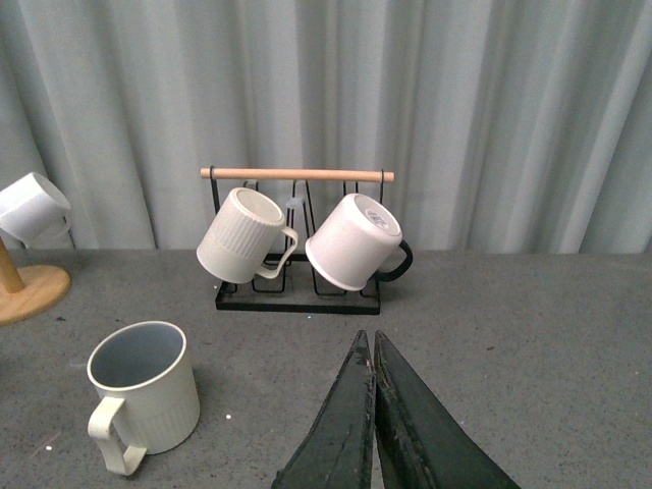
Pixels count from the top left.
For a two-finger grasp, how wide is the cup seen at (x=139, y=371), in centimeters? About 8.4 centimeters across.
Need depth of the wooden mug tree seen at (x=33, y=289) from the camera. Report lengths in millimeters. 583 millimeters from the camera.
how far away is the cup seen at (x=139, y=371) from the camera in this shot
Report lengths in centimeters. 39.6 centimeters, roughly.
